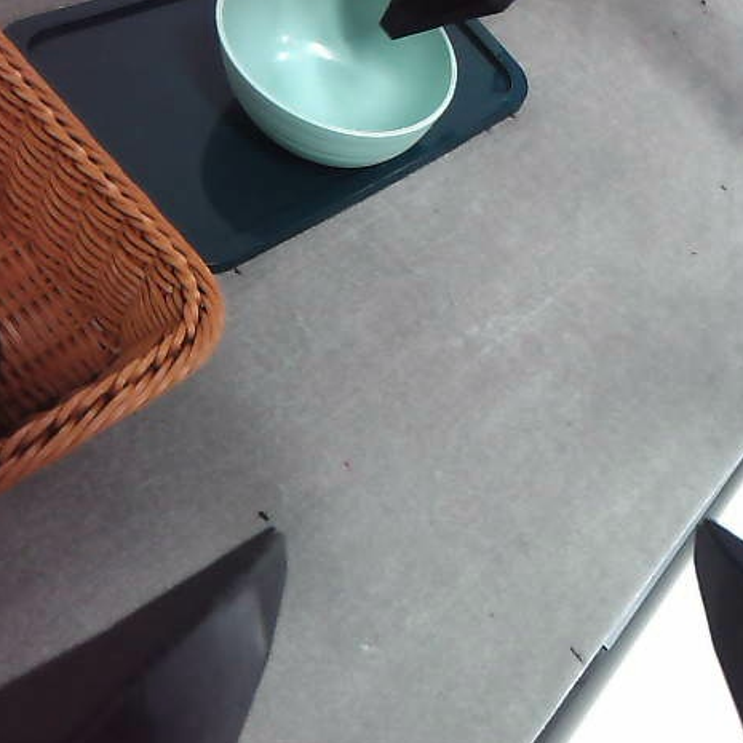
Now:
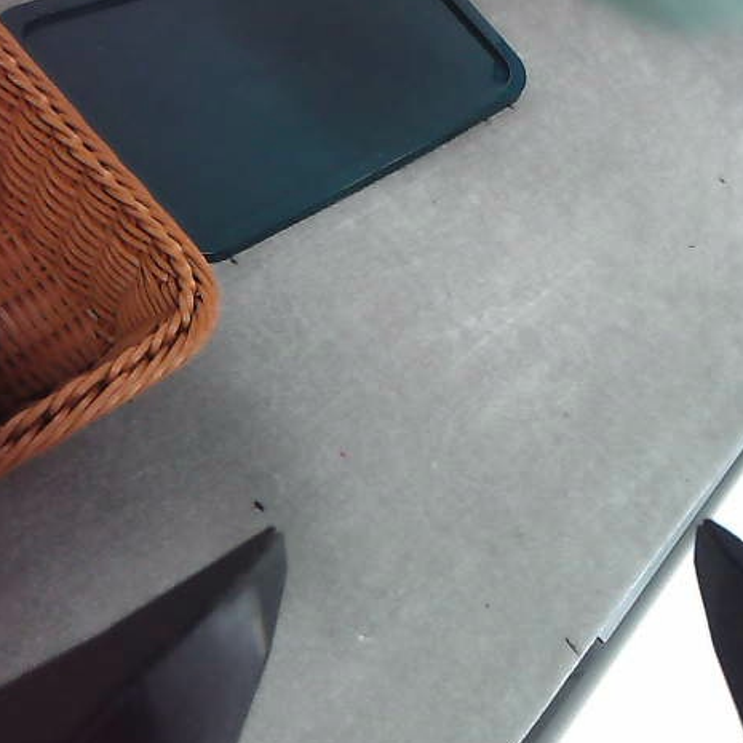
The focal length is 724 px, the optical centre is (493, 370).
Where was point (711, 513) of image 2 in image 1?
[712, 516]
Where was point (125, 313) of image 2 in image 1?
[130, 325]
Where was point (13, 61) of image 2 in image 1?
[19, 75]
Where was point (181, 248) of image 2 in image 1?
[186, 260]
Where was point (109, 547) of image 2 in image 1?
[114, 558]
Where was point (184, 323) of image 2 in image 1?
[189, 334]
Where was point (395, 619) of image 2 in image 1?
[399, 628]
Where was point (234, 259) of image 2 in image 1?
[238, 270]
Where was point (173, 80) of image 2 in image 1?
[177, 92]
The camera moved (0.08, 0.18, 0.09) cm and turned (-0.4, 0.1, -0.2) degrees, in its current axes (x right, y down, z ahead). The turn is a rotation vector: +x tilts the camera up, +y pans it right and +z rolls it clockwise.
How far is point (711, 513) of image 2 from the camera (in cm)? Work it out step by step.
In image 1: (712, 516)
Lens distortion: small
Corrected for the turn = (712, 516) rotated by (0.4, -0.1, 0.2) degrees = (710, 511)
Disparity in y = 511 - 513 = -2 px, too small to triangulate
Depth by eye: about 40.8 cm
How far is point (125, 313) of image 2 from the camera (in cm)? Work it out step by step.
In image 1: (130, 325)
Lens distortion: small
Corrected for the turn = (130, 325) rotated by (0.4, -0.1, 0.2) degrees = (128, 319)
Disparity in y = 319 - 313 = 6 px, too small to triangulate
Depth by eye: about 30.2 cm
